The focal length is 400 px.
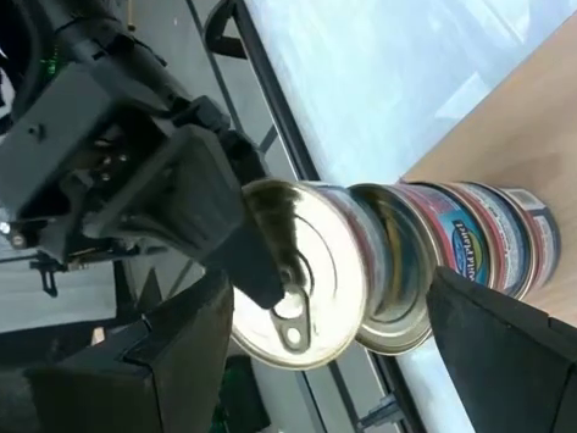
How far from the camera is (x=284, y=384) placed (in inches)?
88.52

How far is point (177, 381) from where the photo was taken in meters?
0.068

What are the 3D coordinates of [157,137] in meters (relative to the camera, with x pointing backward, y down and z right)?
(-0.149, -0.030, -0.049)

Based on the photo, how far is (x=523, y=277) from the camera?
211mm

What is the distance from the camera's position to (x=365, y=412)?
1.427 ft

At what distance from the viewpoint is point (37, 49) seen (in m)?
0.182

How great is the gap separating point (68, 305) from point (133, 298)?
0.702m

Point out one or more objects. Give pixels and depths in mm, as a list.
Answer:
- gold lid [301,300]: 163 mm

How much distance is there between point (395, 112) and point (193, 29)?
9.144 feet

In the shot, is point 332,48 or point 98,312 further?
point 98,312

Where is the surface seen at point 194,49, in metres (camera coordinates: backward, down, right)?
(-2.791, -1.178, -0.662)

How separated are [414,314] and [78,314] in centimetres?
415.0

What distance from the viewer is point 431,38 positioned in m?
0.349

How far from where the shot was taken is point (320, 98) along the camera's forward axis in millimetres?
483

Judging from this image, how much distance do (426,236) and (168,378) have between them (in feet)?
0.441

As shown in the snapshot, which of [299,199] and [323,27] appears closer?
[299,199]

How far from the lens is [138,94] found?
13.4cm

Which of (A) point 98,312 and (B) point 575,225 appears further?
(A) point 98,312
